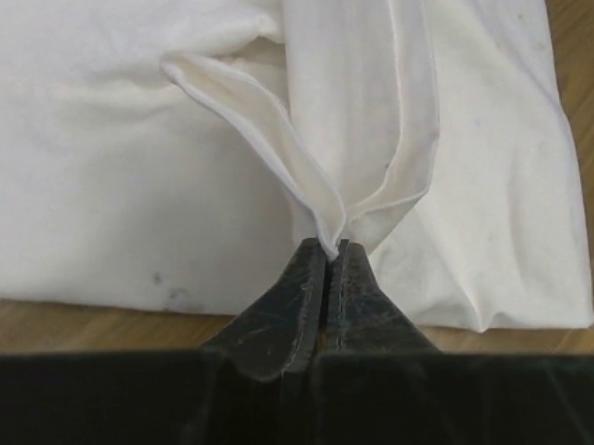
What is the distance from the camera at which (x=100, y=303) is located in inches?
7.93

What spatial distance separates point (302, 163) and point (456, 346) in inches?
5.18

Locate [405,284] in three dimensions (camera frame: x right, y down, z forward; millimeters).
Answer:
(44, 25, 219)

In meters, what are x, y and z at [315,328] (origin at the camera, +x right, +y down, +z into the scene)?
(0.003, 0.017, 0.088)

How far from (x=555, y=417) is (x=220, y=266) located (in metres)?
0.187

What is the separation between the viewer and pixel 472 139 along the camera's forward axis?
245 mm

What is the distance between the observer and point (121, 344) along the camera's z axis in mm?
202

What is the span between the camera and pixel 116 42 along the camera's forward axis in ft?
0.671

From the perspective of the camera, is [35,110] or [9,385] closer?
[9,385]

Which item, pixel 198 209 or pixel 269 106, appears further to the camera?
pixel 198 209

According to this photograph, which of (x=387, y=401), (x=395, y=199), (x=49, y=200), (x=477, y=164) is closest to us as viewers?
(x=387, y=401)

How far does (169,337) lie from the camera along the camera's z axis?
0.679 feet

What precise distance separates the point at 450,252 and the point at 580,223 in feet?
0.256

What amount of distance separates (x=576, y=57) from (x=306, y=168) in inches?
9.23

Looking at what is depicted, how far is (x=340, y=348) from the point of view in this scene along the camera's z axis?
78 millimetres

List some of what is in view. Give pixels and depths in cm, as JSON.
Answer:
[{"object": "cloth", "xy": [366, 100], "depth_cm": 18.6}]

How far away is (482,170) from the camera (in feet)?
0.800

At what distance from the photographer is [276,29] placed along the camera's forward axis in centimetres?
21.4
